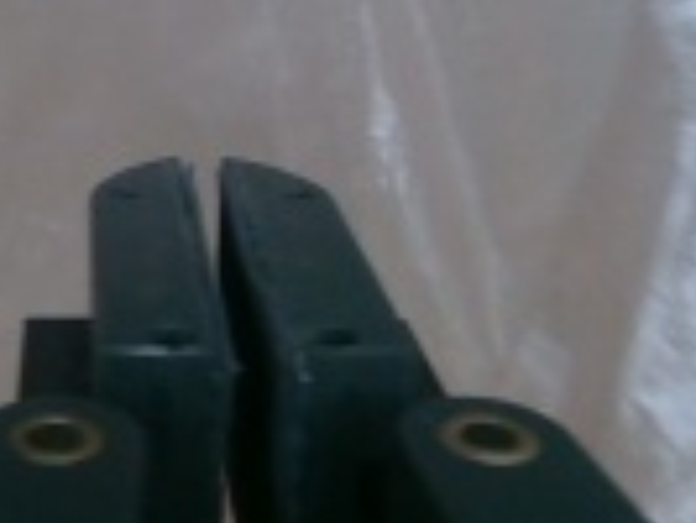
**Based on this photo, what's the distance between the spot at pixel x=478, y=452 and the spot at pixel x=154, y=253? I need it in cm. Answer in a sentence.**
The direct distance between the spot at pixel x=478, y=452 and the spot at pixel x=154, y=253 works out to 3.2 cm.

**Is the spot at pixel x=154, y=253 less than 4 cm from the camera? Return a boolean.**
False

**Along the viewing direction, how far away is the spot at pixel x=478, y=452? I need it in cm. Answer in a sentence.**
The distance from the camera to the spot at pixel x=478, y=452 comes out to 7.5 cm.

**What's the distance to the spot at pixel x=201, y=316 from the camera position? I need it in cm. Answer in a sentence.**
The spot at pixel x=201, y=316 sits 8.5 cm from the camera.

**I'd like the distance from the camera to the spot at pixel x=389, y=452. I need it in cm. Answer in a sentence.**
Relative to the camera, the spot at pixel x=389, y=452 sits at a depth of 7.6 cm.

**I want to know how far the spot at pixel x=91, y=462 is from the camera. I need it in cm. Answer in a sentence.**
Looking through the camera, the spot at pixel x=91, y=462 is about 6.9 cm away.

